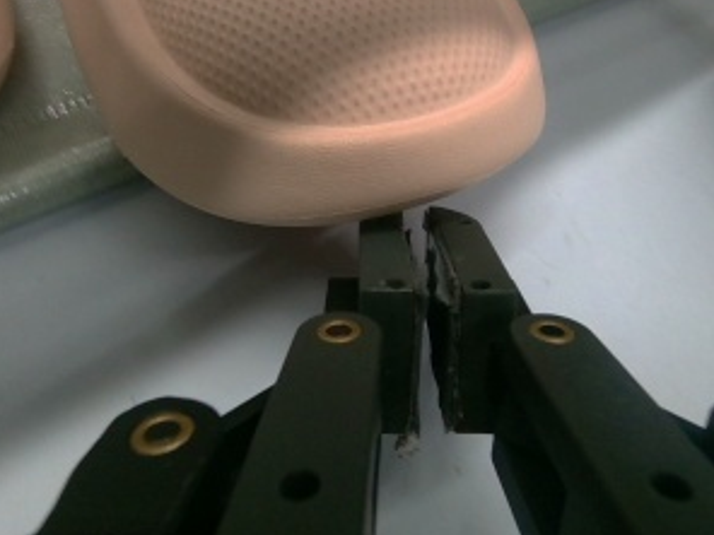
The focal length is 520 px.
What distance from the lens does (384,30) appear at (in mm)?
81

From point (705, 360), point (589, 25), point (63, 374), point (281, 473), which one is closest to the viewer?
point (281, 473)

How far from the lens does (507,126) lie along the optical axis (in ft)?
0.285

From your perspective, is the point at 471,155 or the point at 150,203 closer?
the point at 471,155

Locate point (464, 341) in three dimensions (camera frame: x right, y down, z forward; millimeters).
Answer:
(16, 11, 76)

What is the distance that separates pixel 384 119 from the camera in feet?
0.261

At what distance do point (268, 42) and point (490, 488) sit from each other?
89 mm

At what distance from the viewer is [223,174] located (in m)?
0.081

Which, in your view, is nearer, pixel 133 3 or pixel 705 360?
pixel 133 3

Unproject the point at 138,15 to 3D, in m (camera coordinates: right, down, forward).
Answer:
(-0.033, -0.039, 0.080)

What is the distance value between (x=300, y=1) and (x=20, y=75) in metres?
0.082

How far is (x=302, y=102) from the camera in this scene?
0.257 feet

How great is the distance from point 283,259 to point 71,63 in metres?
0.072

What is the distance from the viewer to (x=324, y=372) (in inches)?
2.55

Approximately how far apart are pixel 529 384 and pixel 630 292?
7.7cm

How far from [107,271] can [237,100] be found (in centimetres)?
5.2

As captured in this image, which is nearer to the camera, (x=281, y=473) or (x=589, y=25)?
(x=281, y=473)

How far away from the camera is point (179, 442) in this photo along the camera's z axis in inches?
2.28

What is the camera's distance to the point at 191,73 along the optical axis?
79 mm

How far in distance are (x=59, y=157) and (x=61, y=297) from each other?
3.0 centimetres

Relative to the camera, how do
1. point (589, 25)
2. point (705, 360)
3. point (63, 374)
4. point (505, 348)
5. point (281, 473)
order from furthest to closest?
point (589, 25), point (705, 360), point (63, 374), point (505, 348), point (281, 473)

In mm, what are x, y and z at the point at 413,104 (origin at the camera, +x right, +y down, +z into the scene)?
(9, -25, 80)

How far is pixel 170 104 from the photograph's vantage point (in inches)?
3.09
